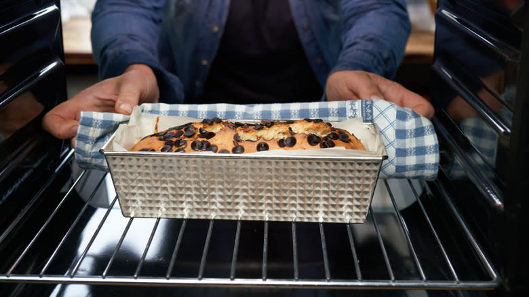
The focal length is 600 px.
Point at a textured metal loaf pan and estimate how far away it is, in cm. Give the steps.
Position in the image: (243, 186)
Edge pixels: (113, 180), (374, 188)
Size in pixels = sqrt((374 - 113)^2 + (188 - 180)^2) = 261 px
Physical size ≈ 24.8 cm
Depth = focal length * physical size / size in pixels = 600 * 24.8 / 261 = 57.0 cm
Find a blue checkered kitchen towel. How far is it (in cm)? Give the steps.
Position in the image: (387, 116)
Edge pixels: (81, 121), (436, 137)
Size in pixels = sqrt((436 - 81)^2 + (137 - 121)^2) = 355 px
Physical size ≈ 38.9 cm
Depth = focal length * physical size / size in pixels = 600 * 38.9 / 355 = 65.7 cm
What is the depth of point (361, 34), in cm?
90.6
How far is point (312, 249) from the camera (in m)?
0.573
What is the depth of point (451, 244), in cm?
58.1
